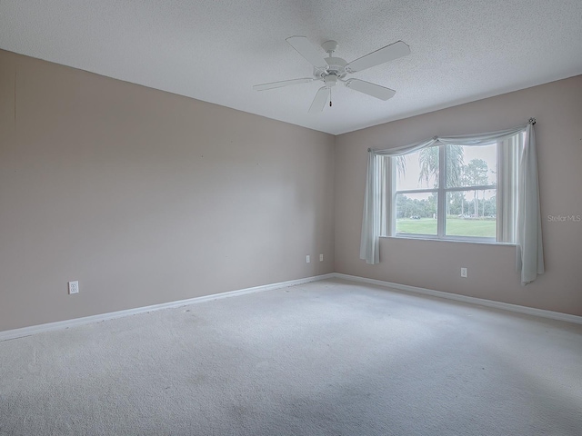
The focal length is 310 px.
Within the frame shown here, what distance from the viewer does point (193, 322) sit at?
3.20 meters

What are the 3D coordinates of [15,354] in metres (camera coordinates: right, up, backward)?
(-2.14, -1.06, -2.42)

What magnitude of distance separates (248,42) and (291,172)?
2.49m

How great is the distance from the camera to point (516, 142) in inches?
141

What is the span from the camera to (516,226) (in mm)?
3598

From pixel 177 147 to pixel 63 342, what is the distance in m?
2.28

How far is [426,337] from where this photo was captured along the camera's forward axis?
2.80 m

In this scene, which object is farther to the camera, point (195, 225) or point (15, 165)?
point (195, 225)

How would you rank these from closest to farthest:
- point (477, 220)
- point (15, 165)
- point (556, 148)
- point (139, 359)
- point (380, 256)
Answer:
point (139, 359) < point (15, 165) < point (556, 148) < point (477, 220) < point (380, 256)

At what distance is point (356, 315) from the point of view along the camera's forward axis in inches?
134

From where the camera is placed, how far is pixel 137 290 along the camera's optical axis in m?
3.45

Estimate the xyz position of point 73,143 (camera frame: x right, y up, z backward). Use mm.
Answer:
(-2147, 731, -3070)

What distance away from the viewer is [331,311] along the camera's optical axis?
11.8ft

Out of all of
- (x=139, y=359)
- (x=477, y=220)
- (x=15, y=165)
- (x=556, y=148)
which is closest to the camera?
(x=139, y=359)

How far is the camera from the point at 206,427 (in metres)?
1.62

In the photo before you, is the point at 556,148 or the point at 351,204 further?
the point at 351,204

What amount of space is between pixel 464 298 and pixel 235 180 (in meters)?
3.38

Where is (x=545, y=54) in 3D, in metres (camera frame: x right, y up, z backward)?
(2.25, 1.45, -2.76)

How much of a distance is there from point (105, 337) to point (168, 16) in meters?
2.70

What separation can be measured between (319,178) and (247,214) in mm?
1580

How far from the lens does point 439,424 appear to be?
1648mm

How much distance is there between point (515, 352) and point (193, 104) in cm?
414

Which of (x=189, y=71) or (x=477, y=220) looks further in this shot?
(x=477, y=220)
